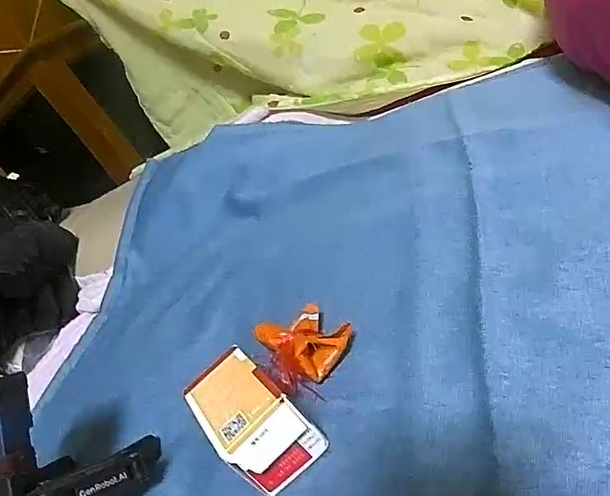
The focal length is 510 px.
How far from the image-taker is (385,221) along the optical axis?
1.420 feet

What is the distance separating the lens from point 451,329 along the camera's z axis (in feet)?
0.940

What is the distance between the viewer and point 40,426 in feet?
1.620

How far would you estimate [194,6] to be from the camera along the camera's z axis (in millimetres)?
905

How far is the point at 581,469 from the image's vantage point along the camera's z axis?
6.94 inches

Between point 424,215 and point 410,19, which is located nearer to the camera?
point 424,215

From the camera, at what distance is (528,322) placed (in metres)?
0.257

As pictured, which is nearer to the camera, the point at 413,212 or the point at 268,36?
the point at 413,212

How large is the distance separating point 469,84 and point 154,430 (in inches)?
23.09

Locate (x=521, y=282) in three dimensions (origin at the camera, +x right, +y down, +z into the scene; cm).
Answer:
(13.0, 1.5, 28.4)

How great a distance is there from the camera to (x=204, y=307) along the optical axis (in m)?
0.488

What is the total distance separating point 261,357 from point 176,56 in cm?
89.0

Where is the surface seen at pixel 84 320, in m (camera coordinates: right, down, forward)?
(-0.333, 0.098, 0.709)

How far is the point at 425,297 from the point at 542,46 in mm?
607

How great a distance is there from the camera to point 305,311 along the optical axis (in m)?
0.357

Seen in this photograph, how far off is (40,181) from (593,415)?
1.233 meters

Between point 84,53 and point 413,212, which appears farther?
point 84,53
